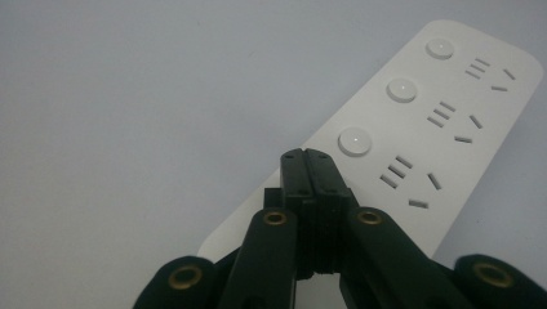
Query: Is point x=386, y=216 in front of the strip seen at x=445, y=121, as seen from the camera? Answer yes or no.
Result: yes
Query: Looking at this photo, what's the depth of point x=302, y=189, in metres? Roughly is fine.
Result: 0.08
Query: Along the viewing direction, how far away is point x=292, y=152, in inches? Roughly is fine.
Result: 4
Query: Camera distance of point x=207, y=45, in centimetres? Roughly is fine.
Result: 21
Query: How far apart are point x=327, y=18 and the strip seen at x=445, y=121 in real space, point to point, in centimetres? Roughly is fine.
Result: 14
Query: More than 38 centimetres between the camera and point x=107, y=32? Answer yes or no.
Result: no
